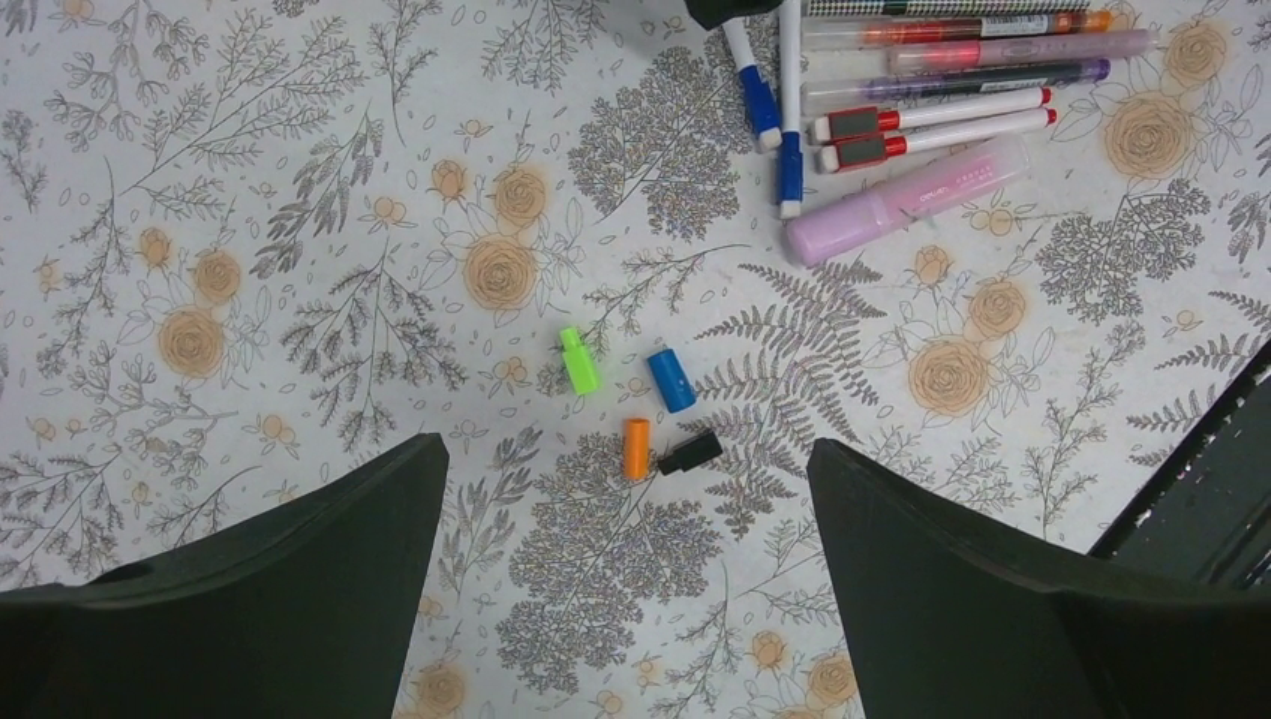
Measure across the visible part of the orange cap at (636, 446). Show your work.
Actual size: about 3.2 cm
Opposite edges: (635, 480), (637, 418)
Apparent size = sqrt((637 - 635)^2 + (480 - 418)^2) = 62 px
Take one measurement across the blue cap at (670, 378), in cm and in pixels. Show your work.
Actual size: about 3.0 cm
Opposite edges: (658, 354), (685, 408)
Apparent size = sqrt((685 - 658)^2 + (408 - 354)^2) = 60 px
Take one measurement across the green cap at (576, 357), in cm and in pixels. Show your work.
Actual size: about 3.4 cm
Opposite edges: (565, 328), (590, 391)
Apparent size = sqrt((590 - 565)^2 + (391 - 328)^2) = 68 px
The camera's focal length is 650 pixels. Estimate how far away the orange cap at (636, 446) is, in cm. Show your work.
Distance = focal length * actual size / apparent size = 650 * 3.2 / 62 = 33.5 cm
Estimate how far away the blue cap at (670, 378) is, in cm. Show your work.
Distance = focal length * actual size / apparent size = 650 * 3.0 / 60 = 32.5 cm
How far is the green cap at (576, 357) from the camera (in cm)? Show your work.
Distance = focal length * actual size / apparent size = 650 * 3.4 / 68 = 32.5 cm
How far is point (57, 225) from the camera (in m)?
0.358
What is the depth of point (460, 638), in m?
0.363
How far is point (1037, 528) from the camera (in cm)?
33.0
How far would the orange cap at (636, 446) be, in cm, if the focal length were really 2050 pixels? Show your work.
Distance = focal length * actual size / apparent size = 2050 * 3.2 / 62 = 105.8 cm
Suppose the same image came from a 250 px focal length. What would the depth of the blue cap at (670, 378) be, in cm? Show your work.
Distance = focal length * actual size / apparent size = 250 * 3.0 / 60 = 12.5 cm
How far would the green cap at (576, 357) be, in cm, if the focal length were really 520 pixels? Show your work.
Distance = focal length * actual size / apparent size = 520 * 3.4 / 68 = 26.0 cm
